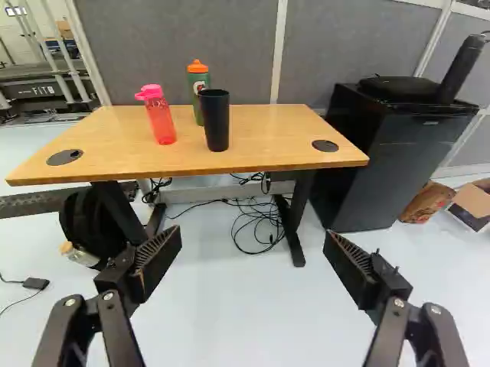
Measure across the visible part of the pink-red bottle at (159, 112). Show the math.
Physical size ≈ 6.8 cm
Edges: (150, 118), (169, 108)
Size in pixels = sqrt((169 - 150)^2 + (118 - 108)^2) = 21 px
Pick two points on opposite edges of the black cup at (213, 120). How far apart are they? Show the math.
Physical size ≈ 7.1 cm
Edges: (204, 120), (228, 120)
Size in pixels = 228 - 204 = 24 px
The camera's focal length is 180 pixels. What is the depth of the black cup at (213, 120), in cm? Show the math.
Distance = focal length * physical size / size in pixels = 180 * 7.1 / 24 = 53.2 cm
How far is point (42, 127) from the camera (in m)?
2.397
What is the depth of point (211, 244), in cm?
111.7
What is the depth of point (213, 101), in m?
0.491
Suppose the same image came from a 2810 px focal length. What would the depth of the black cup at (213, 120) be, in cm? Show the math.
Distance = focal length * physical size / size in pixels = 2810 * 7.1 / 24 = 831.3 cm
